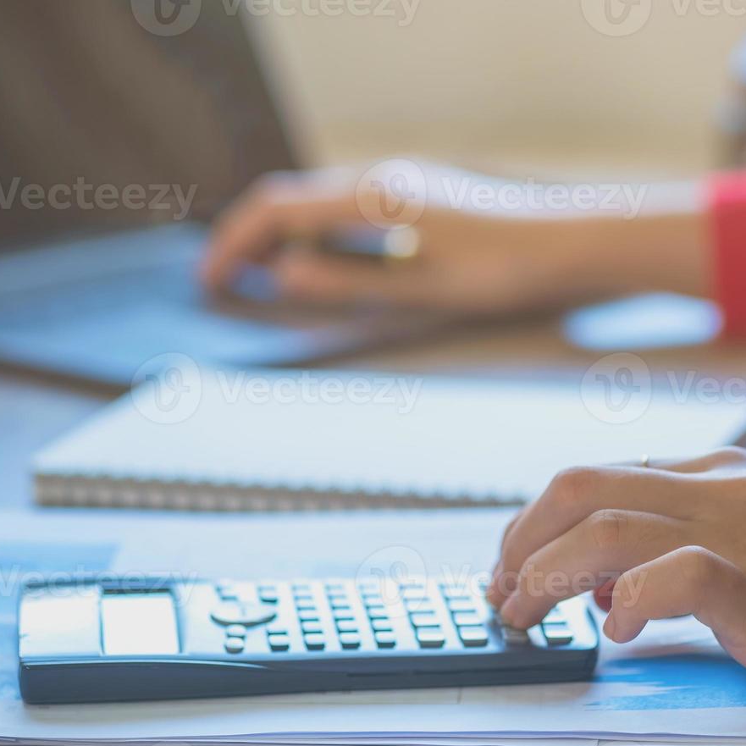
how big is the calculator seen at (282, 636) lengthwise
(Unit: meters)
0.145 m.
Work out which of the spiral notebook and the calculator seen at (282, 636) is closer to the camera.
The calculator.
